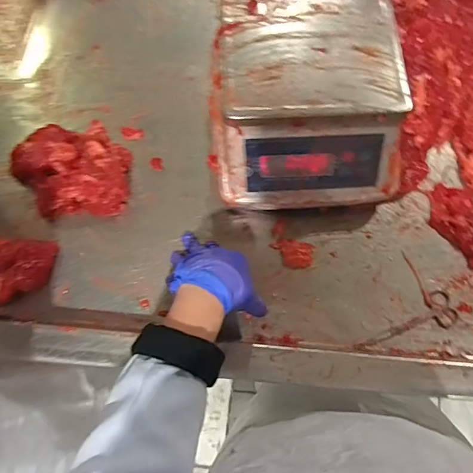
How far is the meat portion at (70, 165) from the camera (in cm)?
58.4
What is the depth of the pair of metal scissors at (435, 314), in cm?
55.6
